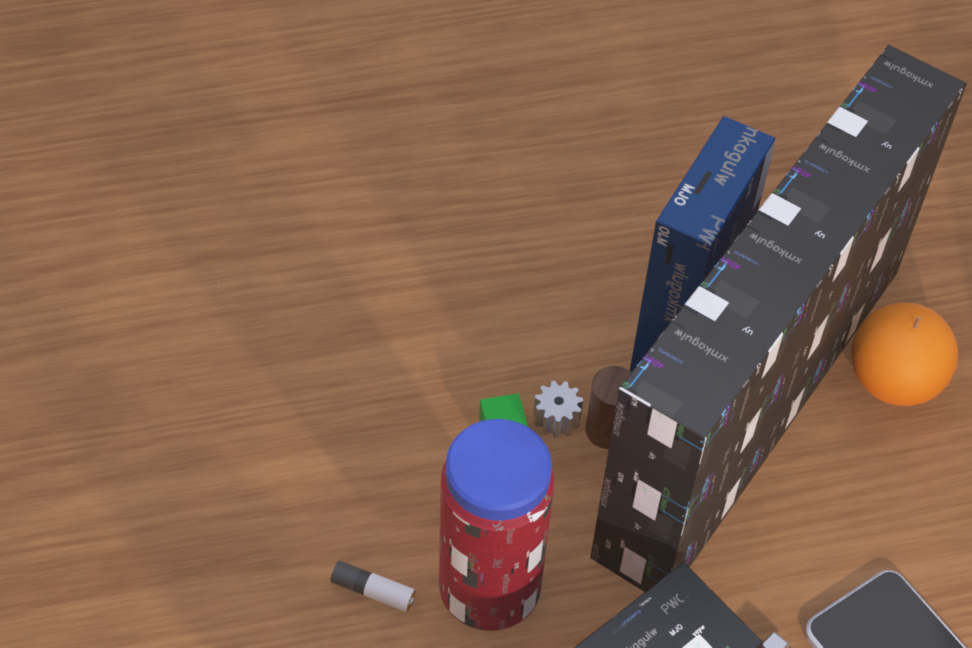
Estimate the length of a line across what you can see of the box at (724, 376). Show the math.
Real span ≈ 35.8 cm
Endpoints: (595, 560), (941, 71)
Span in the image = sqrt((941 - 595)^2 + (560 - 71)^2) = 599 px
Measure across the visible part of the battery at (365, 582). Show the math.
Real span ≈ 5.2 cm
Endpoints: (332, 570), (413, 601)
Span in the image = sqrt((413 - 332)^2 + (601 - 570)^2) = 87 px
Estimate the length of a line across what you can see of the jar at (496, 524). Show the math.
Real span ≈ 6.0 cm
Endpoints: (439, 523), (548, 525)
Span in the image = sqrt((548 - 439)^2 + (525 - 523)^2) = 109 px
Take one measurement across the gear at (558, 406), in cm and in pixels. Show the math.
Real span ≈ 3.3 cm
Endpoints: (555, 438), (560, 386)
Span in the image = sqrt((560 - 555)^2 + (438 - 386)^2) = 52 px
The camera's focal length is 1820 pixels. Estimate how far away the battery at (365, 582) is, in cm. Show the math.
Distance = focal length * real span / span in the image = 1820 * 5.2 / 87 = 108.8 cm
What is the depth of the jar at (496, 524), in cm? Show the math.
Distance = focal length * real span / span in the image = 1820 * 6.0 / 109 = 100.2 cm
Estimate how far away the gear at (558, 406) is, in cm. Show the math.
Distance = focal length * real span / span in the image = 1820 * 3.3 / 52 = 115.5 cm
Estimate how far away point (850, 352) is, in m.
1.200
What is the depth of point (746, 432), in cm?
103.0
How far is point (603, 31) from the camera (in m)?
1.357
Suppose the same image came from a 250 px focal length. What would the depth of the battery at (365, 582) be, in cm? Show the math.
Distance = focal length * real span / span in the image = 250 * 5.2 / 87 = 14.9 cm
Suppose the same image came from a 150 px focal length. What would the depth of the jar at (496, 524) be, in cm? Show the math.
Distance = focal length * real span / span in the image = 150 * 6.0 / 109 = 8.3 cm
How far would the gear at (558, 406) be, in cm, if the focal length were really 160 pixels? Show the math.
Distance = focal length * real span / span in the image = 160 * 3.3 / 52 = 10.2 cm
